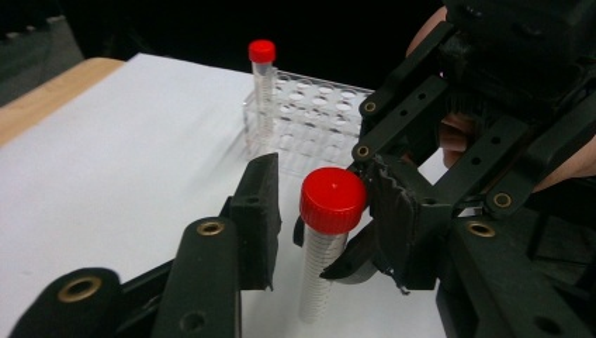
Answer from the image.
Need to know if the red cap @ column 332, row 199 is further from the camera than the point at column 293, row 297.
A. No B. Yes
A. No
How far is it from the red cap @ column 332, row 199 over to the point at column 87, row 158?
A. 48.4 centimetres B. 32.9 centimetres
B. 32.9 centimetres
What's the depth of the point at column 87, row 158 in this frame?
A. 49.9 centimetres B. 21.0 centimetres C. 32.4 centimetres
C. 32.4 centimetres
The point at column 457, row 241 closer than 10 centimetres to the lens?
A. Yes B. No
A. Yes
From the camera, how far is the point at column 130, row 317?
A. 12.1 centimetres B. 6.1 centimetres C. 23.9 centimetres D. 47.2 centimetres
B. 6.1 centimetres
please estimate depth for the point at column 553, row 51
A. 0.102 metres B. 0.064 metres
A. 0.102 metres
